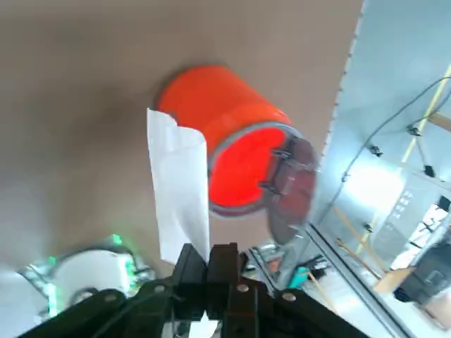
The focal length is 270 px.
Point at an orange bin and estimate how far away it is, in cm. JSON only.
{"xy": [208, 100], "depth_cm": 37.2}
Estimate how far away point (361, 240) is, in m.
3.00
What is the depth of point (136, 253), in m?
0.68
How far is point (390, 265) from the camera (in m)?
2.62
